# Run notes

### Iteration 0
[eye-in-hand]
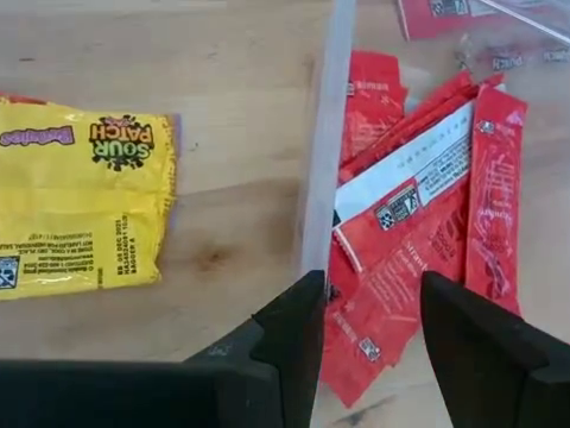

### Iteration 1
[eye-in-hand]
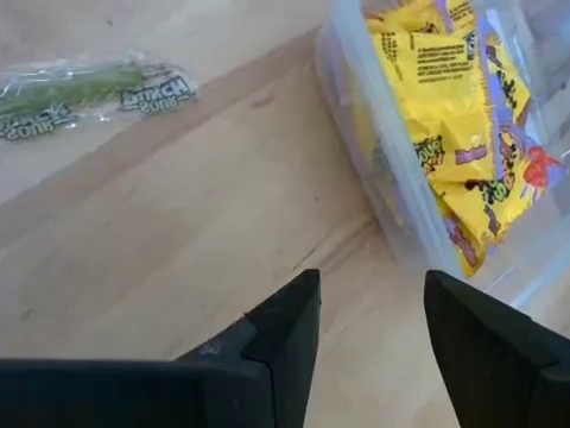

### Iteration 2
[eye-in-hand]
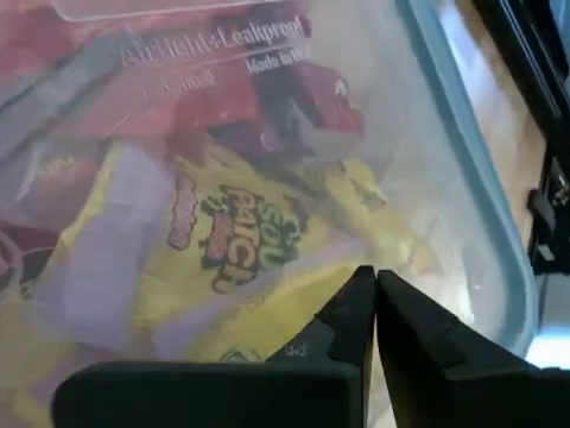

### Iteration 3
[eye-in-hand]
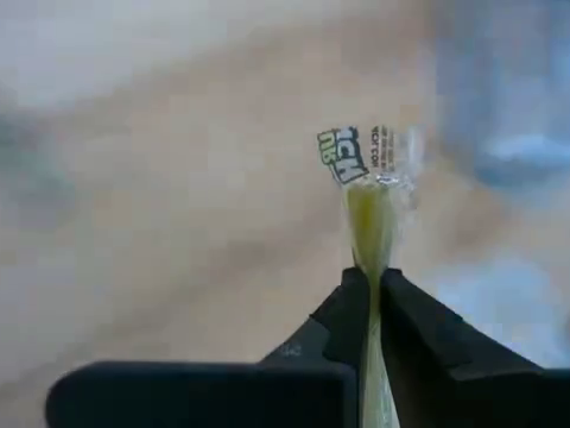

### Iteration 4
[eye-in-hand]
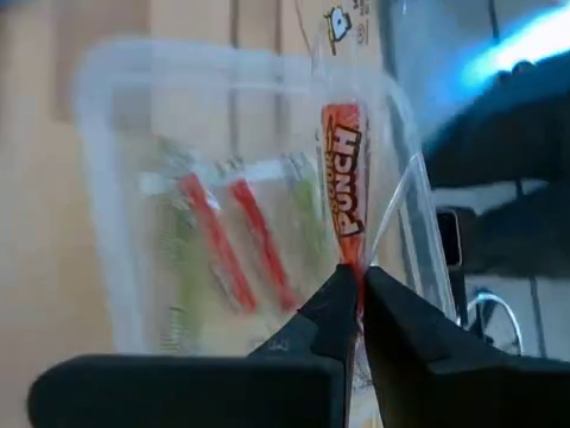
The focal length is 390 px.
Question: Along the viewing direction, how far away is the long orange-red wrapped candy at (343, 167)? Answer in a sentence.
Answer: I'd estimate 4.2 inches.

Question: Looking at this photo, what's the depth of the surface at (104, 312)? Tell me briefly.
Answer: 7.8 inches, roughly.

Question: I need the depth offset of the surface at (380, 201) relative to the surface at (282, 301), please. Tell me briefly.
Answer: About 2.4 inches.

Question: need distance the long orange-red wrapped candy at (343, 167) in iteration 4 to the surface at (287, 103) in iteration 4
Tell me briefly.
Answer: Somewhere around 7.3 inches.

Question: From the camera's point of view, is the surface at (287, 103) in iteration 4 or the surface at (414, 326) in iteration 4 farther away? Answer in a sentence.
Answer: The surface at (287, 103) in iteration 4 is further.

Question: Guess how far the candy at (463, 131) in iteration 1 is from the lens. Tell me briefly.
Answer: 7.0 inches or so.

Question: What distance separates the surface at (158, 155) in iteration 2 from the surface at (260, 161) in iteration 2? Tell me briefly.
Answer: ~1.5 inches

